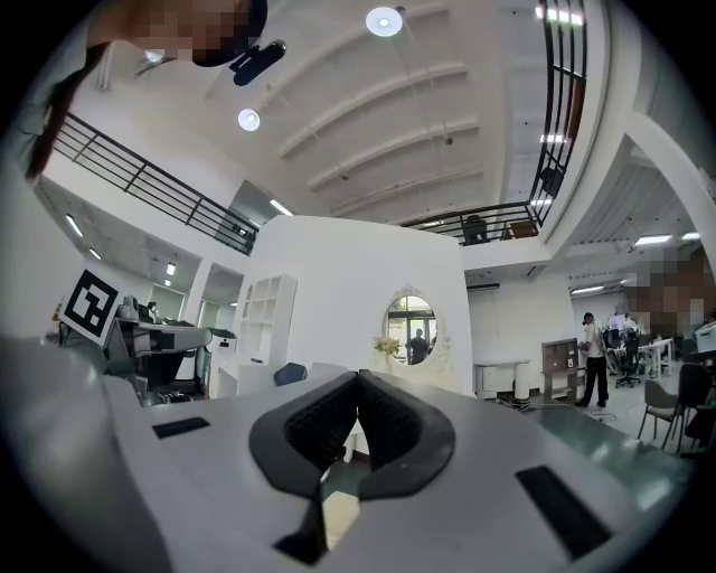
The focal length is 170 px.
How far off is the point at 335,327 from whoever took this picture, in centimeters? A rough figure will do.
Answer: 167 cm
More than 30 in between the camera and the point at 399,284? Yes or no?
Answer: Yes
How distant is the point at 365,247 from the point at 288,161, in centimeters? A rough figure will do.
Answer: 461 cm
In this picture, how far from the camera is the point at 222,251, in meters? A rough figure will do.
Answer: 2.81 m
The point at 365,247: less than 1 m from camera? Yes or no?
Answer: No
